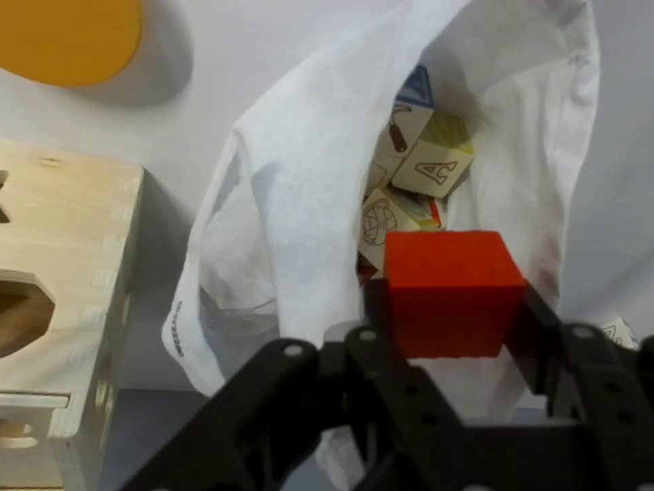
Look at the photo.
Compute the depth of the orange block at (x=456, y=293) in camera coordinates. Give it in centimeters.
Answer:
About 14.5 cm.
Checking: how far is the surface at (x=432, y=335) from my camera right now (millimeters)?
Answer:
About 156 mm.
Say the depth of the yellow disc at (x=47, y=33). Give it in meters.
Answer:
About 0.192 m.
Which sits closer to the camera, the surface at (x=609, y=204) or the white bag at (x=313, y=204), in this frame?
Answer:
The white bag at (x=313, y=204).
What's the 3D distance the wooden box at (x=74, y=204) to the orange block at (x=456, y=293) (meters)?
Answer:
About 0.188 m.
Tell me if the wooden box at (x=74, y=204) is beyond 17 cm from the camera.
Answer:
Yes.
